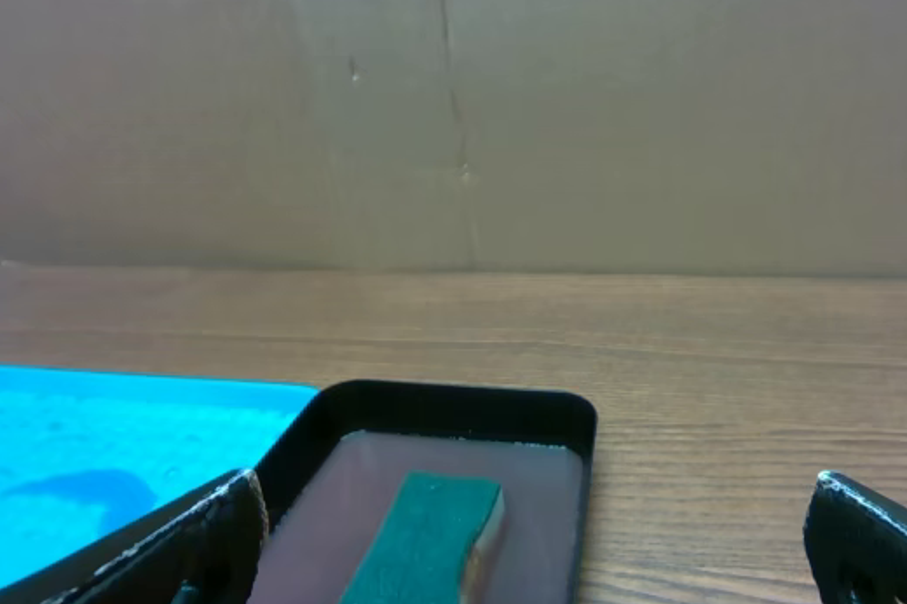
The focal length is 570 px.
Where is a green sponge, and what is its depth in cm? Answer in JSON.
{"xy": [422, 562], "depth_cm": 26.0}
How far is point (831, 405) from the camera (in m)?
0.400
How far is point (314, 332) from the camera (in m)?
0.542
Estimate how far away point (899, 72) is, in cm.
49.9
